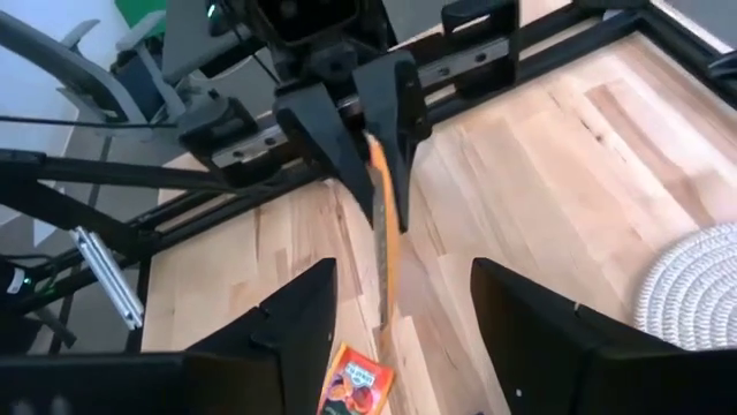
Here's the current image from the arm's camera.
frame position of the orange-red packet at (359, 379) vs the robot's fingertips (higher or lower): lower
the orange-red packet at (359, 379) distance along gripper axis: 18.3 centimetres
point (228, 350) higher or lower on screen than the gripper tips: lower
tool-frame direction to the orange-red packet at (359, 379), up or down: down
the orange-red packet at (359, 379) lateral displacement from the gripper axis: 2.7 centimetres left
